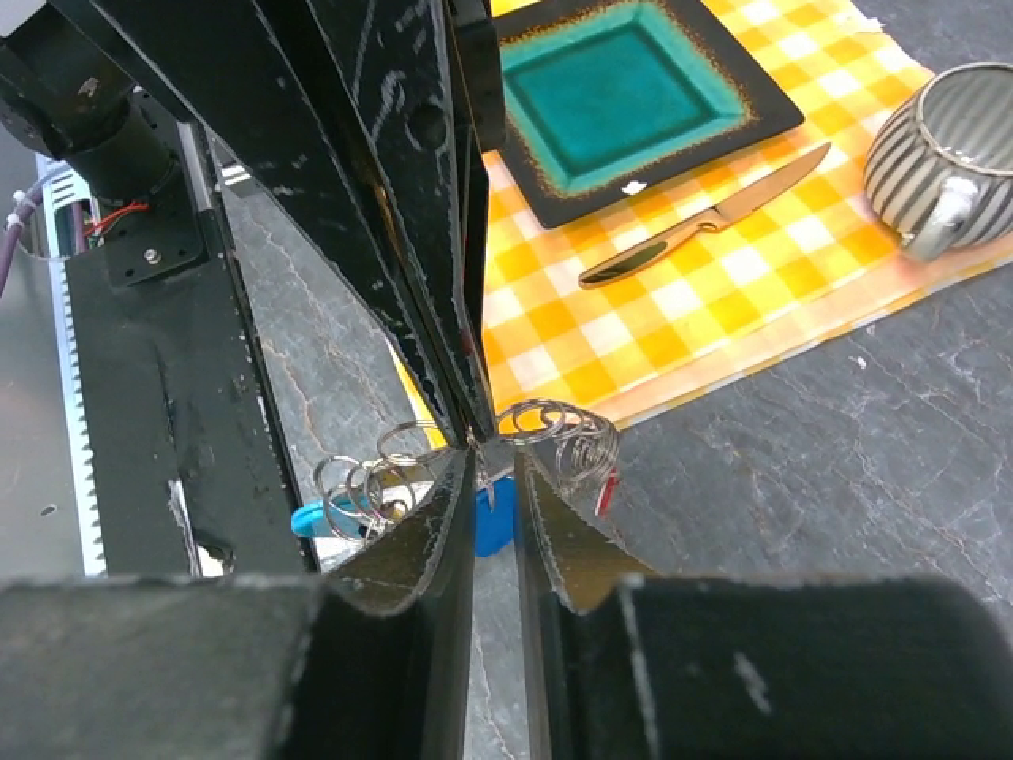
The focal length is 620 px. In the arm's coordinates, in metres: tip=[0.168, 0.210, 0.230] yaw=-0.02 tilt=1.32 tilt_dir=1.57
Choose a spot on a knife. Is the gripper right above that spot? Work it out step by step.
Knife: pixel (736, 206)
Where the gripper would land: (530, 587)
Error right in the picture: about 0.151 m
Error up in the picture: about 0.247 m
Picture right, in the arm's axes = (cos(yaw), sin(yaw)) = (cos(-0.02), sin(-0.02)) = (1.000, -0.020)
Picture up, in the arm's axes = (-sin(yaw), cos(yaw)) = (0.020, 1.000)
Move = error right * picture right + error up * picture up = 0.151 * (1.000, -0.020) + 0.247 * (0.020, 1.000) = (0.156, 0.244) m
Target = tip + move = (0.168, 0.210) + (0.156, 0.244) = (0.324, 0.454) m
Distance to move = sqrt(0.156^2 + 0.244^2) = 0.290 m
Lined up (within 0.02 m)? 0.290 >= 0.02, so no
